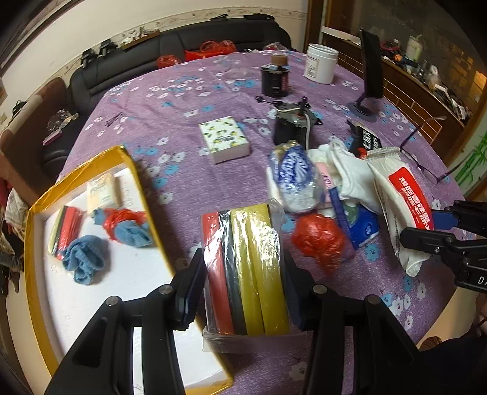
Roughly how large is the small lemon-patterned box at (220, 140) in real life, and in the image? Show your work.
Actual size: about 5.5 cm
Endpoints: (206, 145), (244, 133)
Size in the image = sqrt((244 - 206)^2 + (145 - 133)^2) = 40 px
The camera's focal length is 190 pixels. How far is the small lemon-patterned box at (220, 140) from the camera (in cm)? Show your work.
Depth = focal length * actual size / size in the image = 190 * 5.5 / 40 = 26.1 cm
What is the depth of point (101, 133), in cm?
31.3
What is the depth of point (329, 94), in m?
0.37
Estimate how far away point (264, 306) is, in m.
0.09
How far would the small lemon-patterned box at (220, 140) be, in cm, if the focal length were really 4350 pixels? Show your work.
Depth = focal length * actual size / size in the image = 4350 * 5.5 / 40 = 598.1 cm
